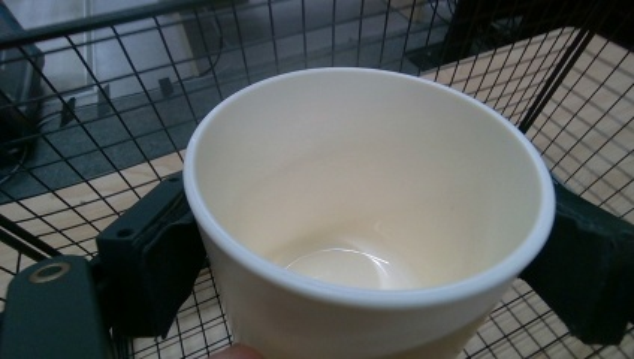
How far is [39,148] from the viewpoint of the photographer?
3.652ft

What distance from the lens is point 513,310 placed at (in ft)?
0.649

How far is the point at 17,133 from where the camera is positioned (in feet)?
3.498

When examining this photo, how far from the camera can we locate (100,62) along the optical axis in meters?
1.482

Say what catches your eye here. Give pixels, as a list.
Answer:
- empty cup [367,217]

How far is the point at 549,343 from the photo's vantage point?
0.187m
